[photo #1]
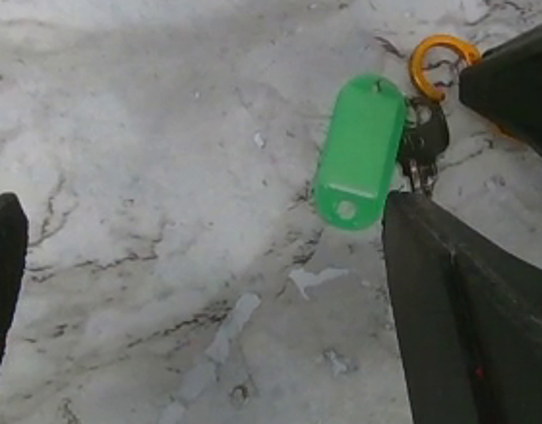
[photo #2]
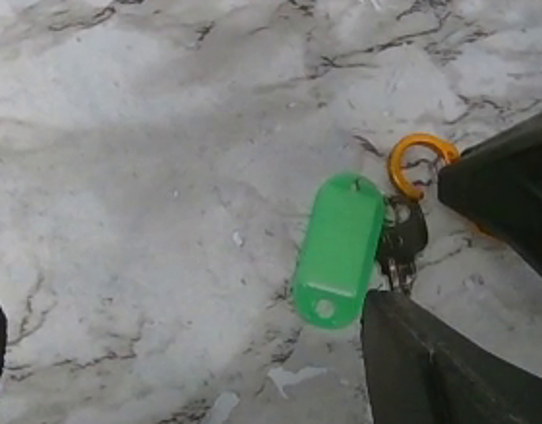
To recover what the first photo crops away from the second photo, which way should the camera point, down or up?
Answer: up
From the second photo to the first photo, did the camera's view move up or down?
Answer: down
